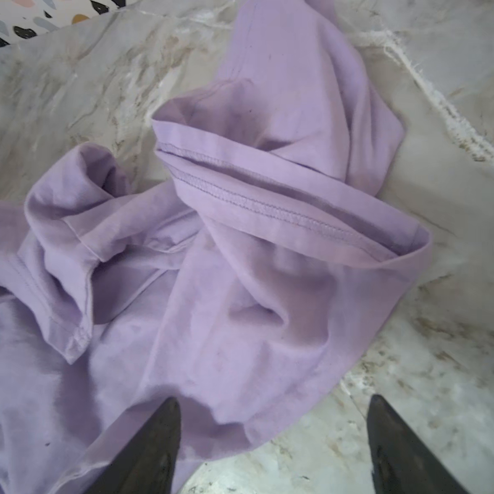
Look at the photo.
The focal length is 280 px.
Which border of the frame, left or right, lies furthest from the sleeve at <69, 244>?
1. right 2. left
1.
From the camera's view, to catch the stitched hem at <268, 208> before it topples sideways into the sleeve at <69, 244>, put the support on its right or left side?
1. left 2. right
1.
